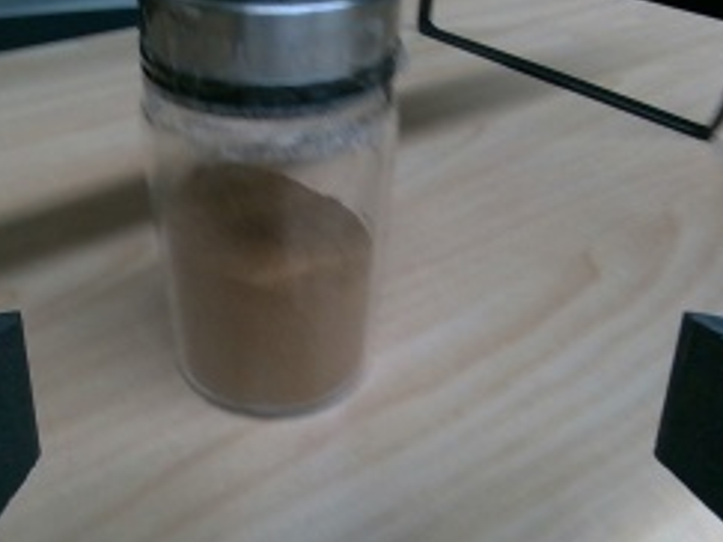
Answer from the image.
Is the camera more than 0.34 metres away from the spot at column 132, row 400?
no

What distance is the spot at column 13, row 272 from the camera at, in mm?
270

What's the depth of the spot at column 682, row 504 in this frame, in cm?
21.0

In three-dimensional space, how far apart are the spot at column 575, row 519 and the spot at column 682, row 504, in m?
0.035

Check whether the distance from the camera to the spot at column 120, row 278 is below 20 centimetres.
no

